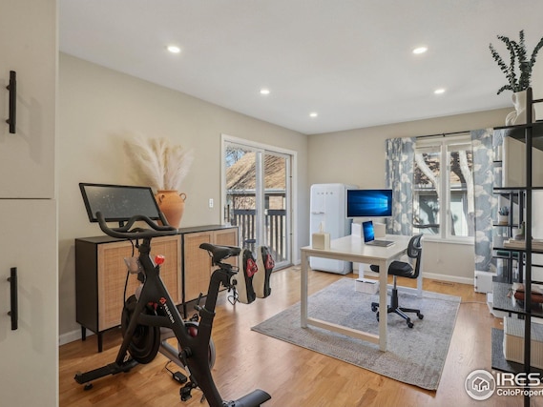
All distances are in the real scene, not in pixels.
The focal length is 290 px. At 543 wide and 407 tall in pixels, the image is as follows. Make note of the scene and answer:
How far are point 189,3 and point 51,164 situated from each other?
144 centimetres

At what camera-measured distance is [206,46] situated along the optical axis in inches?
97.9

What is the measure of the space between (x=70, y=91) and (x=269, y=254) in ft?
7.76

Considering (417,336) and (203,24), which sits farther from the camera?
(417,336)

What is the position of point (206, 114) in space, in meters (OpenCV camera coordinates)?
(-0.85, -1.17, 3.89)

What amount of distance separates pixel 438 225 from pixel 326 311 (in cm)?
260

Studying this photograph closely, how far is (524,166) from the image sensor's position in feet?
5.20

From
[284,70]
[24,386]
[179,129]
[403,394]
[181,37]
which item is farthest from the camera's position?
[179,129]

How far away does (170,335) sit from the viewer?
2.13 m

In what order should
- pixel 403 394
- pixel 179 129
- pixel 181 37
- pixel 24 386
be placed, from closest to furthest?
pixel 24 386 < pixel 403 394 < pixel 181 37 < pixel 179 129

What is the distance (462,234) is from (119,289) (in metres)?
4.70

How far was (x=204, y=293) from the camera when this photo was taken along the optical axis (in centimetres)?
329

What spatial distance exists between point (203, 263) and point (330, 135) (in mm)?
3654

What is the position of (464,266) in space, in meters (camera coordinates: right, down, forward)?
(2.92, 0.95, 4.40)

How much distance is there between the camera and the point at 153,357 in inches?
80.2

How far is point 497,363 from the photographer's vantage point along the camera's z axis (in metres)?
1.71

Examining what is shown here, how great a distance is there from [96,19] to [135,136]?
3.74 feet

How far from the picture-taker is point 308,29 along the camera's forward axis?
2231mm

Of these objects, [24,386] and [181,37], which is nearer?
[24,386]

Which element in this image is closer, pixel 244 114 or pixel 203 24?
pixel 203 24

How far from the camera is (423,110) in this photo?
4230 mm

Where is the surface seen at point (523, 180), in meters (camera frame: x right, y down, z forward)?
(1.37, -0.13, 1.58)

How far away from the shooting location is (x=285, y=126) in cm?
525
